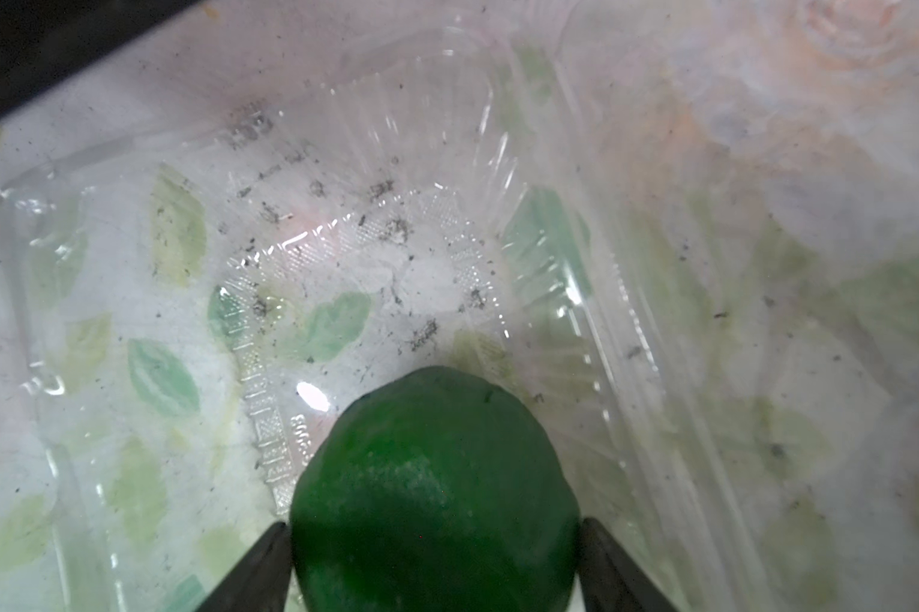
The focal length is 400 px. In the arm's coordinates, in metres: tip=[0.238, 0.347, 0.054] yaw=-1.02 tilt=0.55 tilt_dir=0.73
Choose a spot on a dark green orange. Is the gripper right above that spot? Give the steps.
Dark green orange: at (432, 506)
Going straight down, the gripper lands at: (434, 536)
Offset right in the image ≈ 0.001 m
Offset up in the image ≈ 0.012 m
Image right, in the arm's axes = (cos(yaw), sin(yaw)) = (cos(-1.02), sin(-1.02)) = (0.523, -0.852)
Image up, in the arm's axes = (-sin(yaw), cos(yaw)) = (0.852, 0.523)
Move = offset right × image right + offset up × image up = 0.001 × (0.523, -0.852) + 0.012 × (0.852, 0.523) = (0.011, 0.005) m
Target = tip + move = (0.238, 0.347) + (0.011, 0.005) = (0.249, 0.352) m
Distance to move = √(0.011² + 0.005²) = 0.012 m
Lined up (within 0.02 m)? 0.012 < 0.02, so yes
